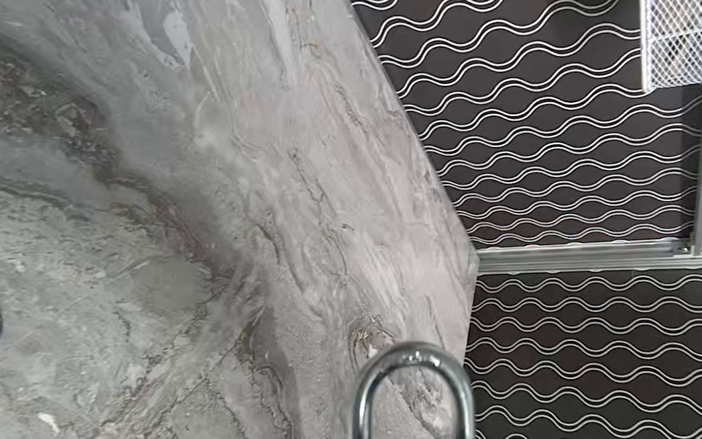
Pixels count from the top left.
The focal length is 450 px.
estimated depth of the spot at pixel (146, 52): 33 cm
estimated 3D distance, the spot at pixel (146, 52) to the spot at pixel (175, 244): 12 cm
deeper of the spot at pixel (239, 149) and the spot at pixel (162, 287): the spot at pixel (239, 149)
the spot at pixel (422, 71) depth estimate: 63 cm
